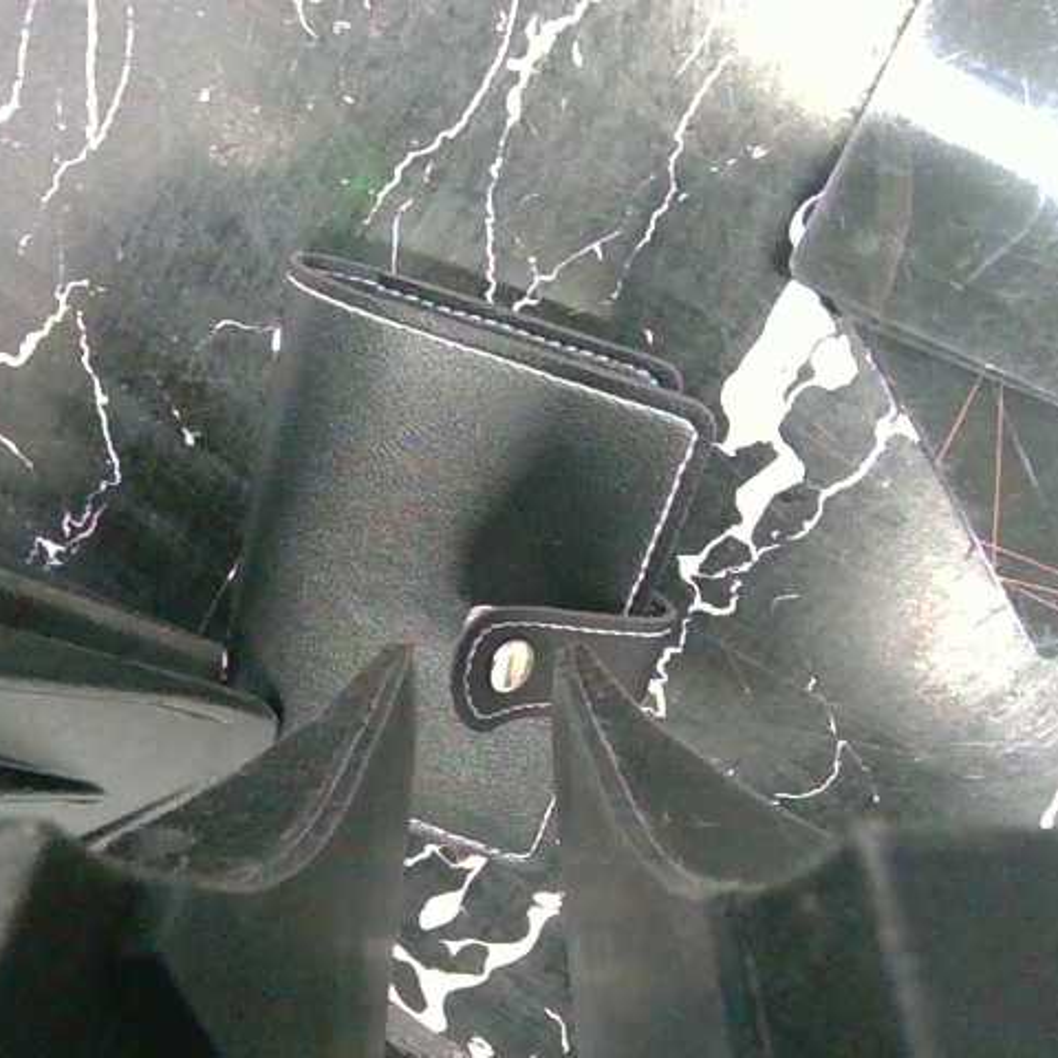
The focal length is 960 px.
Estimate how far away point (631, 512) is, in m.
0.16
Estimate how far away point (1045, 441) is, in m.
0.15
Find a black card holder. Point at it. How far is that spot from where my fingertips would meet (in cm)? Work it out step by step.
Where the fingertips would meet: at (481, 661), depth ≈ 14.9 cm
Black card holder: at (488, 446), depth ≈ 16.4 cm
Ahead = object depth − fingertip depth = 16.4 − 14.9 = 1.5 cm
Right of the fingertips ≈ 0.1 cm
Down from the fingertips ≈ -3.5 cm
Distance = √(ahead² + right² + down²) = √(1.5² + 0.1² + (-3.5)²) = 3.8 cm
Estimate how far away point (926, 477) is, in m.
0.16
